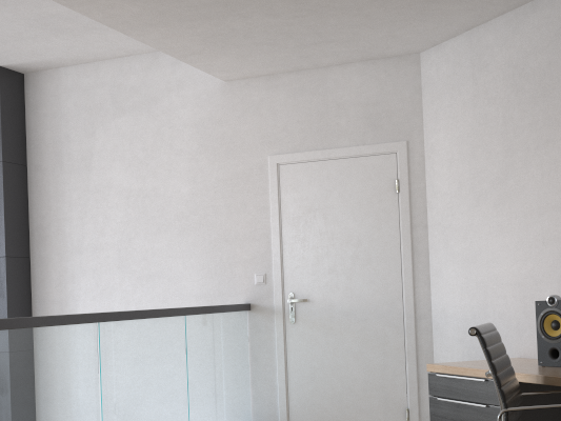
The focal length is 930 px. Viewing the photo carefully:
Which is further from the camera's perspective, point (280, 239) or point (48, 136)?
point (48, 136)

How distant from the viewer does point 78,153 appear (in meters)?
7.19

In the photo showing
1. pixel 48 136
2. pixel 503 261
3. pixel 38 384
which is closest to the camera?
pixel 38 384

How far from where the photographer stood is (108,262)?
7.03 metres

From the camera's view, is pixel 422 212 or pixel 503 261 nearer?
pixel 503 261

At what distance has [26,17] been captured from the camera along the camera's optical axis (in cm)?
598

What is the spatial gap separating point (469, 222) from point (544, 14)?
4.21 feet

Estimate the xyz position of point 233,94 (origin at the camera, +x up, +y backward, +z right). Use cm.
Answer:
(83, -676, -34)

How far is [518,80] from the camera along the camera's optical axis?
541 cm

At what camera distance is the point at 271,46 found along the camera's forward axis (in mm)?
5913

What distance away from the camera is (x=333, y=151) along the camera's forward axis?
645cm

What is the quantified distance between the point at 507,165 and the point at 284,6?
5.13 feet

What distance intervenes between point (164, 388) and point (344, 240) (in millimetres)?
1734

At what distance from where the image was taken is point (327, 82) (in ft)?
21.4

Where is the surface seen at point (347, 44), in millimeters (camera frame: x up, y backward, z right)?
(1031, -5980, 413)

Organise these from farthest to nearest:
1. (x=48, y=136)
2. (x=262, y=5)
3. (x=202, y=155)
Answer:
1. (x=48, y=136)
2. (x=202, y=155)
3. (x=262, y=5)

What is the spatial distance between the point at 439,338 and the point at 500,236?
0.90 metres

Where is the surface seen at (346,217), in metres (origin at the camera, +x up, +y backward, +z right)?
(-0.05, -6.40, 0.44)

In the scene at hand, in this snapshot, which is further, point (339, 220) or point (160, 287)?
point (160, 287)

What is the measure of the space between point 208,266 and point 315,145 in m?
1.16

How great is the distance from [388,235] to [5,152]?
3.01 meters

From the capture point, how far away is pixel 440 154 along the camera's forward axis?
608cm

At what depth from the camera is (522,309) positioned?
17.5 ft
